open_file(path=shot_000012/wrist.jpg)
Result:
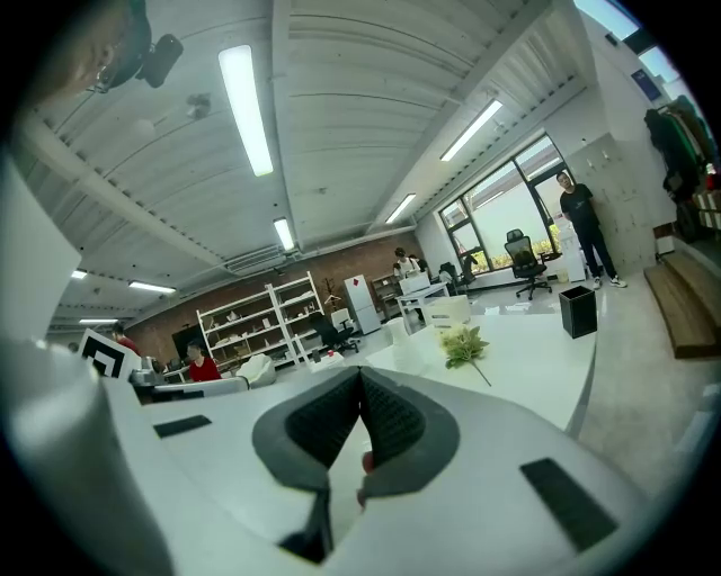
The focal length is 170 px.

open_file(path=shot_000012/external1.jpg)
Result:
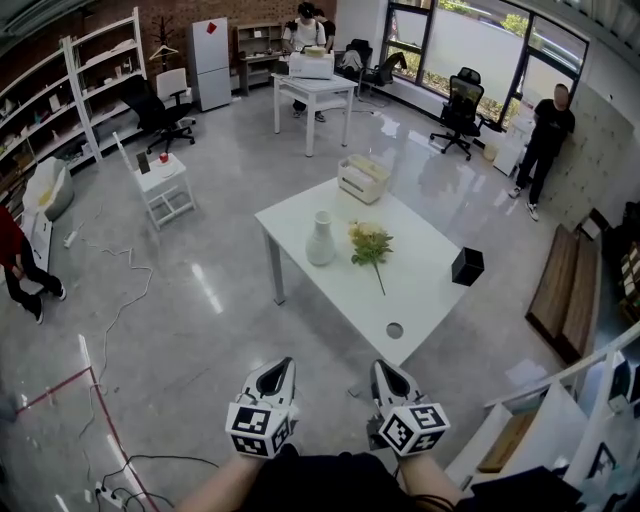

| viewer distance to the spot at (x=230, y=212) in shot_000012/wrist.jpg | 2.0m. |
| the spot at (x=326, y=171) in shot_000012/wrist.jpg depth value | 2.1m. |
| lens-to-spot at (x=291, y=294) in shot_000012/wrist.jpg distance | 4.1m. |
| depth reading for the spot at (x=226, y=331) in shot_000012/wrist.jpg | 3.6m. |
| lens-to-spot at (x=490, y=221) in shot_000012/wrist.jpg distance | 3.2m. |
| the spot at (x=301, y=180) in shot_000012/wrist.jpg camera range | 2.1m. |
